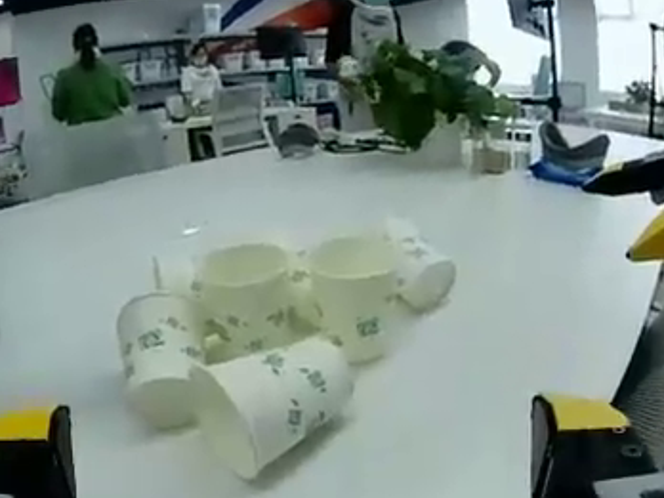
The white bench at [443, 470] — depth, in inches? Approximately 8.2 in.
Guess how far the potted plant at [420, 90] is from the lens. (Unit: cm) 77.2 cm, roughly.
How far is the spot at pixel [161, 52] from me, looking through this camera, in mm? It's about 4530 mm away.
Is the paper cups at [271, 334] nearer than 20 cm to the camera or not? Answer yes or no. no
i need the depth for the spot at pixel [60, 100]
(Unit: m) Its depth is about 1.848 m.
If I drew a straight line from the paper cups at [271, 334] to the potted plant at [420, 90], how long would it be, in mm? approx 653 mm
